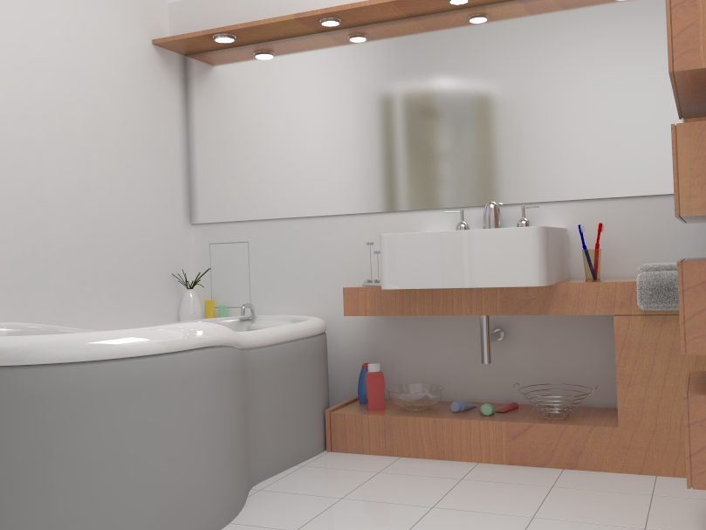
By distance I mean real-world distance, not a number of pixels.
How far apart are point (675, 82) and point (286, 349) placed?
176 cm

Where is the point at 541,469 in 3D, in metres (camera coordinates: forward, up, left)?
(2.96, -0.78, -0.72)

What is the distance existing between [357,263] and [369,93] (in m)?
0.80

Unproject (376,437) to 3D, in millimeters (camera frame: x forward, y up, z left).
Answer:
(3274, -726, -100)

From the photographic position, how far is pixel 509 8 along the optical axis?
10.9 ft

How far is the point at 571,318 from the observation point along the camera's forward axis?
3272mm

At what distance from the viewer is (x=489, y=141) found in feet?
11.1

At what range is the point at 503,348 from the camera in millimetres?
3398

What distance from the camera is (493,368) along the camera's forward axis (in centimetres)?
342

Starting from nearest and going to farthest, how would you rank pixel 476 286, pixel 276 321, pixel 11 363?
pixel 11 363 → pixel 476 286 → pixel 276 321

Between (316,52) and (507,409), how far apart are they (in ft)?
6.21

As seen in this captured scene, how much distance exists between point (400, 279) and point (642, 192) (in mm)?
1064

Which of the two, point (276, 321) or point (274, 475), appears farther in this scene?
point (276, 321)

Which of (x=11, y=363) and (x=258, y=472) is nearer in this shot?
(x=11, y=363)

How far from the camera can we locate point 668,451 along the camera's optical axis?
2.79 meters

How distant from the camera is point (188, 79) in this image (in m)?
4.05

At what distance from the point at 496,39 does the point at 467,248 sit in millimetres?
1060

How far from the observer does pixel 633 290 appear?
282 centimetres

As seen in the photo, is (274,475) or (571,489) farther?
(274,475)

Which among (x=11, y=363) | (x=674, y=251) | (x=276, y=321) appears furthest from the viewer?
(x=276, y=321)

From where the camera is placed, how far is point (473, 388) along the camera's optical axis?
136 inches

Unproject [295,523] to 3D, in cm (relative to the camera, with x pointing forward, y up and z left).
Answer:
(249, -82, 18)

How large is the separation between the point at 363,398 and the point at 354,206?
35.3 inches
